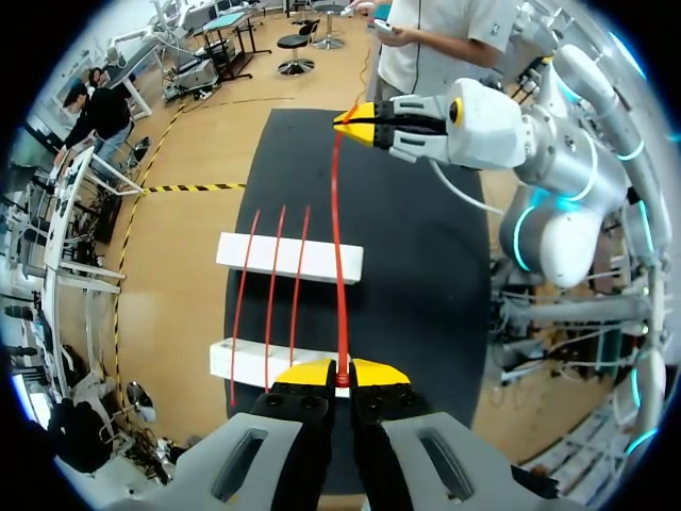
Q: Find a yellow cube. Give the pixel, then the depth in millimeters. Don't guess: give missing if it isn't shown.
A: missing
